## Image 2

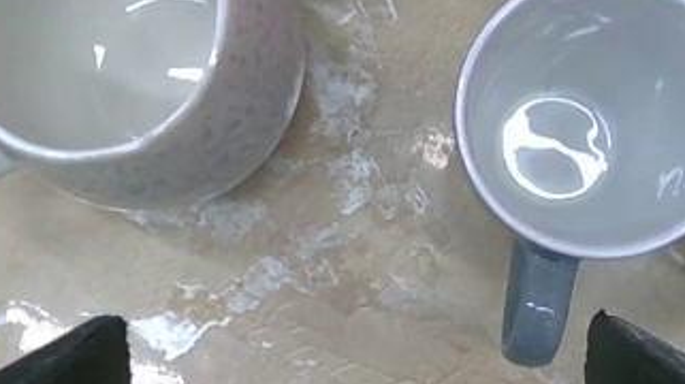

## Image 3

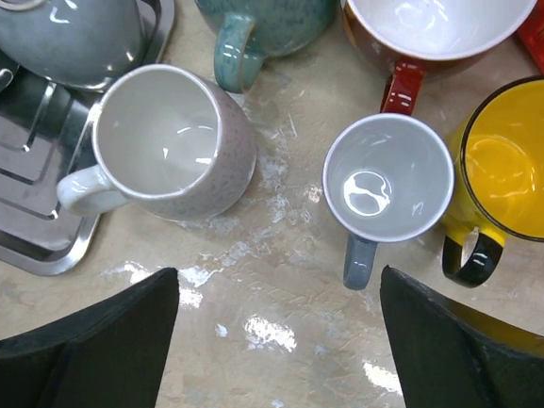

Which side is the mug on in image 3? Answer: Left.
